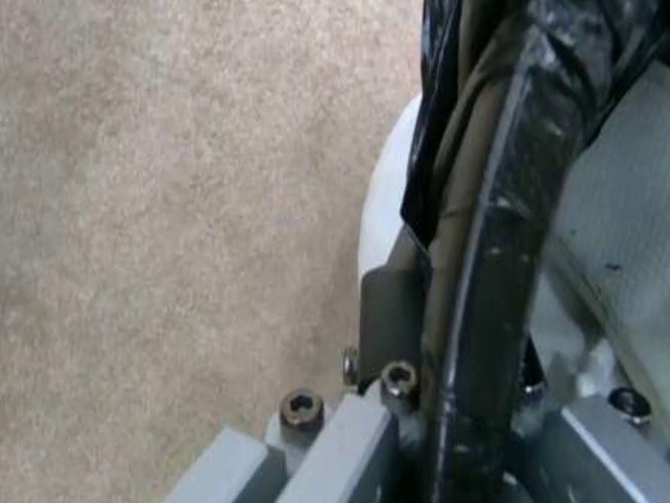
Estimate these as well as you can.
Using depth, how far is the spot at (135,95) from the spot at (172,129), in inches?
Just about 1.2 in.
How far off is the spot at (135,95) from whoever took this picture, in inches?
14.9 in.
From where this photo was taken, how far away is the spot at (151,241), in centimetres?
Maybe 36.3 cm.
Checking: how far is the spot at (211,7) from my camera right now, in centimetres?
Estimated at 40.4 cm.
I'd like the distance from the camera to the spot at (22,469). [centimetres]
Roughly 32.2 cm from the viewpoint.
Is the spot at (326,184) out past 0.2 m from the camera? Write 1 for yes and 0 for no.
1
